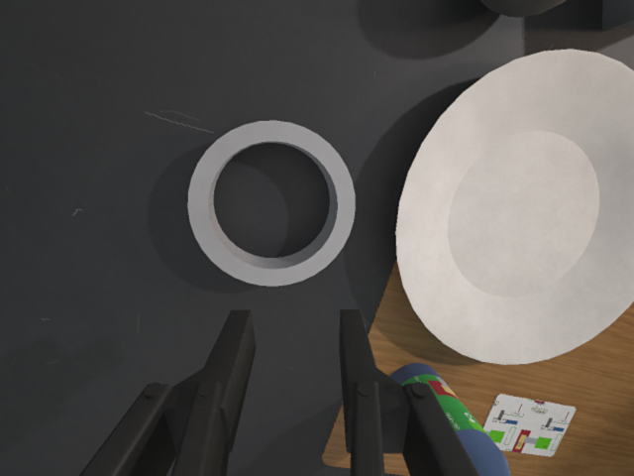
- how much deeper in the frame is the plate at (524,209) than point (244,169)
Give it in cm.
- About 3.3cm
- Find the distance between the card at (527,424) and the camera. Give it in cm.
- About 30.5cm
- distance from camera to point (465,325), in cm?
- About 25.2cm
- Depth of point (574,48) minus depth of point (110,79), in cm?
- About 4.0cm
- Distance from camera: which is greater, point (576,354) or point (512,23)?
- Point (576,354)
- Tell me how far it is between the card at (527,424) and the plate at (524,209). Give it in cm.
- About 19.8cm
